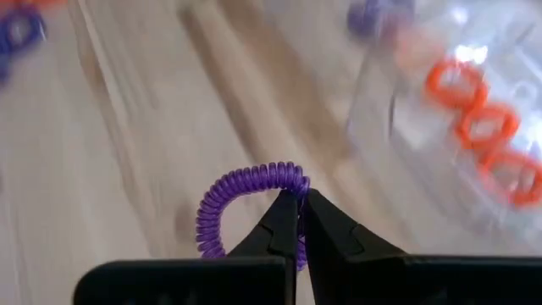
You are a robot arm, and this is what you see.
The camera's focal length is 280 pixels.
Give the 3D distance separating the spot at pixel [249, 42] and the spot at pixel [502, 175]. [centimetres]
26.4 cm.
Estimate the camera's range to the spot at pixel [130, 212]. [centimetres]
21.3 cm.
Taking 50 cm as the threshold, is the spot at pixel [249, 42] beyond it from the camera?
No.
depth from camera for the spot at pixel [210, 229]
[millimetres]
119 mm.
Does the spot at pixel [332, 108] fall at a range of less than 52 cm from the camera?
Yes.
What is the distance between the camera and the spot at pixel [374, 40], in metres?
0.289 m.
